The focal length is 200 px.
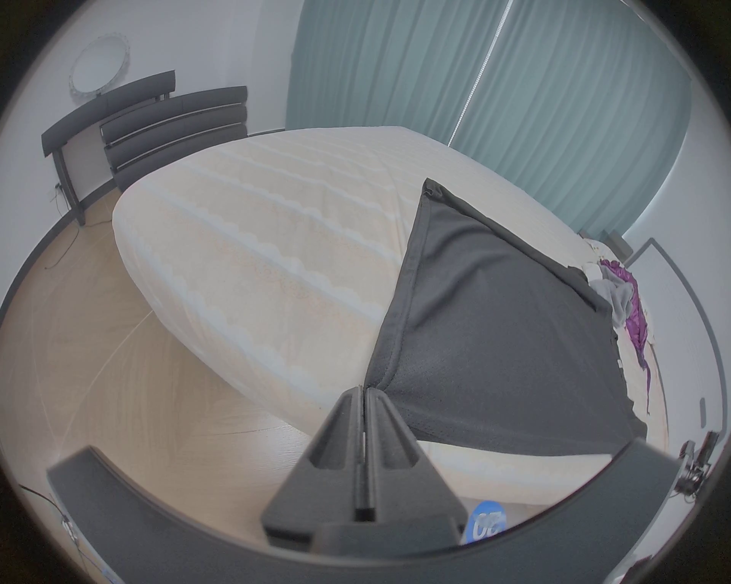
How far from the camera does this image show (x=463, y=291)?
191 millimetres

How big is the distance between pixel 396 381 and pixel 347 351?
0.04 m

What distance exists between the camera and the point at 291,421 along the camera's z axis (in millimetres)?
142

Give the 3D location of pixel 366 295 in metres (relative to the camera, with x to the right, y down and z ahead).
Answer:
(0.001, 0.002, 0.174)

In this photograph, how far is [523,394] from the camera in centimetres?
13.8

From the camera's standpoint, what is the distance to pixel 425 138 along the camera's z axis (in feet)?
3.04

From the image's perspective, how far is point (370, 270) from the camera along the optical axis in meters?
0.19

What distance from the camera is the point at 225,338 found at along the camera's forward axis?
0.13 metres

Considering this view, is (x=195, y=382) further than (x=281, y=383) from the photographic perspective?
Yes

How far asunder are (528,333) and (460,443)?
0.523ft

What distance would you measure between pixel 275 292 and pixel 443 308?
145mm

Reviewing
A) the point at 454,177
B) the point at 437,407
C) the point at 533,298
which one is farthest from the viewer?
the point at 454,177

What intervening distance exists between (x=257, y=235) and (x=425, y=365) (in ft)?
0.63

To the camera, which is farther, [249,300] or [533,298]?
[533,298]

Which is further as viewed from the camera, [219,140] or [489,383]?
[219,140]

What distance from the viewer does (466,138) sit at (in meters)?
1.12

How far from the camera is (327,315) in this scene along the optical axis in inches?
6.05

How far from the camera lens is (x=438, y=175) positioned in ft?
1.51

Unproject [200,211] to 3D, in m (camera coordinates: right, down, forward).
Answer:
(-0.194, -0.096, 0.181)

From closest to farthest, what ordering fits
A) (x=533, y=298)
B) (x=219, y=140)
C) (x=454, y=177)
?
1. (x=533, y=298)
2. (x=454, y=177)
3. (x=219, y=140)

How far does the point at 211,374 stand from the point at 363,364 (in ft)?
1.74

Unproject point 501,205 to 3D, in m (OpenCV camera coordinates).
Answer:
(0.403, -0.257, 0.482)

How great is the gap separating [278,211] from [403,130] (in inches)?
45.51
